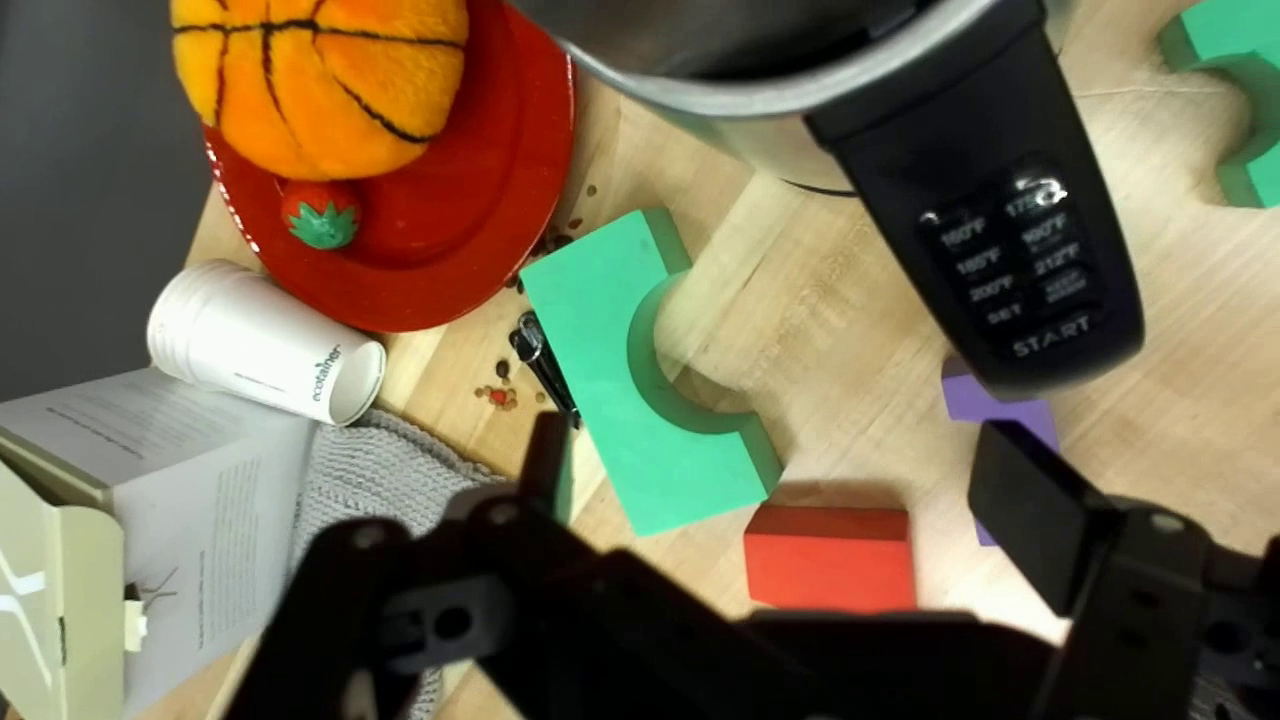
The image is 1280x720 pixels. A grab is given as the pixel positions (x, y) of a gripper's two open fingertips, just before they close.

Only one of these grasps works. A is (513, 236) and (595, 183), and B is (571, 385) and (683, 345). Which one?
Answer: B

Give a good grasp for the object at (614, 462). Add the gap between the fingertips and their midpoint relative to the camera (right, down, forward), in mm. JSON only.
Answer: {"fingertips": [[568, 397], [693, 334]], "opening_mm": 85, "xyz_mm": [-7, 4, 395]}

